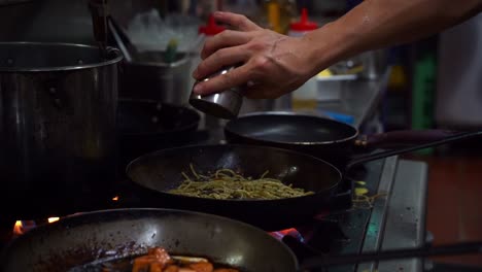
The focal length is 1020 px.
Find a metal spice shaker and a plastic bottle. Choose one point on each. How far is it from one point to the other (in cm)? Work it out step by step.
Metal spice shaker: pixel (218, 100), depth ≈ 138.6 cm
Plastic bottle: pixel (310, 86), depth ≈ 223.6 cm
Gap in the image plane ≈ 19.2 cm
Depth gap = 223.6 − 138.6 = 85.0 cm
Distance = √(gap in the image plane² + depth gap²) = √(19.2² + 85.0²) = 87.1 cm
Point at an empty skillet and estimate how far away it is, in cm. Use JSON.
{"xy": [321, 136], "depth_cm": 174.3}
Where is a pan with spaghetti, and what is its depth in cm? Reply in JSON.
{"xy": [238, 183], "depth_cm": 147.9}
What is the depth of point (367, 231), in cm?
143.4
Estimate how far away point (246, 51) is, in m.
1.42
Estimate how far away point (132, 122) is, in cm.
171.3
